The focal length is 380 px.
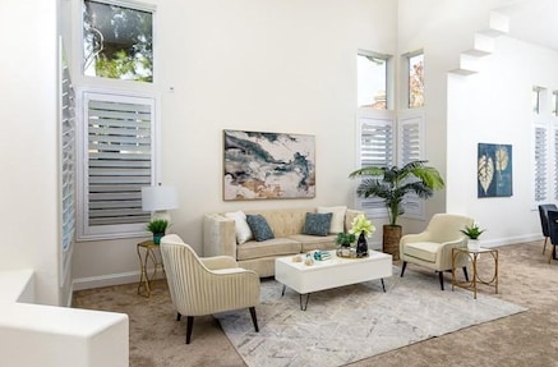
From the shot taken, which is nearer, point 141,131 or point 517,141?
point 141,131

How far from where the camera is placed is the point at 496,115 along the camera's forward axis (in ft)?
24.1

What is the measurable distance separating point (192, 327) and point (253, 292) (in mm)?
620

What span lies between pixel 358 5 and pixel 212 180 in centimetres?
423

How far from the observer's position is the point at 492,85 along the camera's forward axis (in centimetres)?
729

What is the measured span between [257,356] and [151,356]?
2.77 feet

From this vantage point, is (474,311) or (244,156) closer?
(474,311)

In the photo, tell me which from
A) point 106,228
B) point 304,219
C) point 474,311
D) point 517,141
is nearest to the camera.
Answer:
point 474,311

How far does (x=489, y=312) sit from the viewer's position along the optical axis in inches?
154

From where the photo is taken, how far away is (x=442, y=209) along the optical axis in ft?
21.2

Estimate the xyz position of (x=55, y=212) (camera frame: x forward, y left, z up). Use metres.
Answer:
(2.94, 1.66, -0.22)

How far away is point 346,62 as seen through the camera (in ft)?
22.4

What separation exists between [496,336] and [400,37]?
576 centimetres

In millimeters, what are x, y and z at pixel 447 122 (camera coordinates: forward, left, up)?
(6400, -2907, 1057)

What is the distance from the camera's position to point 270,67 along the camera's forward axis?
242 inches

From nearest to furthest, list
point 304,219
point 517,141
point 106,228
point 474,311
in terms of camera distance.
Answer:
point 474,311, point 106,228, point 304,219, point 517,141

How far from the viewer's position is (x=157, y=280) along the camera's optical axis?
531 cm

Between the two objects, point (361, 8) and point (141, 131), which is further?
point (361, 8)

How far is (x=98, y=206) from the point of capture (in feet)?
16.7

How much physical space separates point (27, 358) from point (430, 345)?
9.32ft

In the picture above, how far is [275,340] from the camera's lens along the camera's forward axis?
3.32 meters

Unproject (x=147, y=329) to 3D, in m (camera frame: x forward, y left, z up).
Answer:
(3.66, 1.22, -1.36)

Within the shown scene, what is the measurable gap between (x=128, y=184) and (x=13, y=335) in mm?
3430
